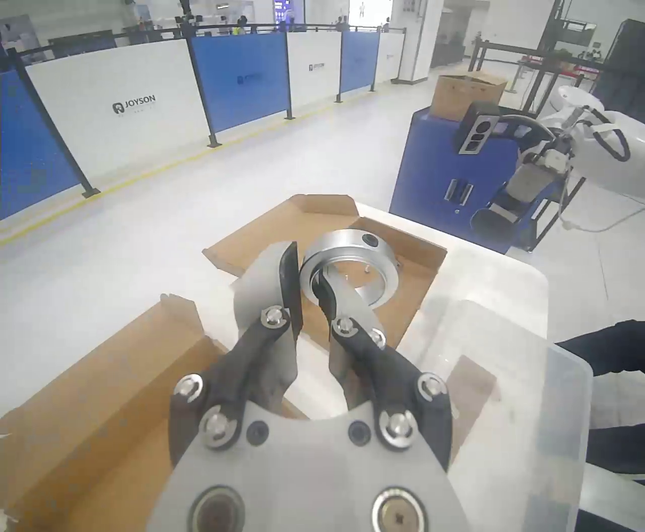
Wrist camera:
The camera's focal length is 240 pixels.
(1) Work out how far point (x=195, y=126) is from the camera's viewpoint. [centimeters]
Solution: 288.4
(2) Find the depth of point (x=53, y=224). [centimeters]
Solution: 198.8
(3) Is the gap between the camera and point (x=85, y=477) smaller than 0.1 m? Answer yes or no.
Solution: No
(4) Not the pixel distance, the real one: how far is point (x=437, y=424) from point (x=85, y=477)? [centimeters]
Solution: 45.4
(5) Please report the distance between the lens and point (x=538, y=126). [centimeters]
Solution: 30.0
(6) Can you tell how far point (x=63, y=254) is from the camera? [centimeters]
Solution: 169.8
